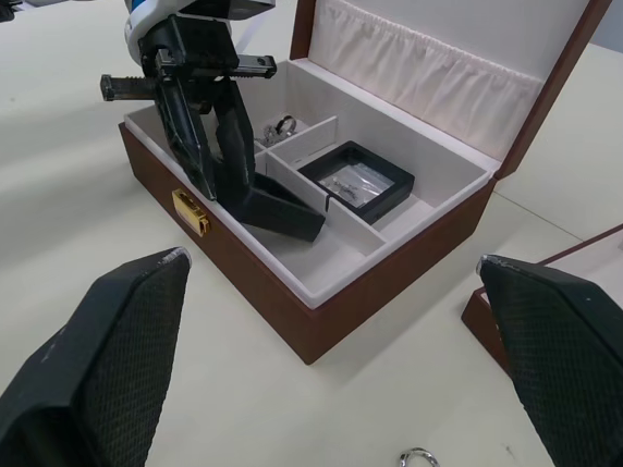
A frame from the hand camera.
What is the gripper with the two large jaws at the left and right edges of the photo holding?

Nothing

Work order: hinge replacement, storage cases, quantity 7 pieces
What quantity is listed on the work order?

7 pieces

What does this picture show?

A black robotic gripper reaches into an open brown box with a pale, divided interior on a white table, seen between the two dark jaws of another gripper.

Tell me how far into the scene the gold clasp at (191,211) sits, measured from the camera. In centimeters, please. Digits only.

26.0

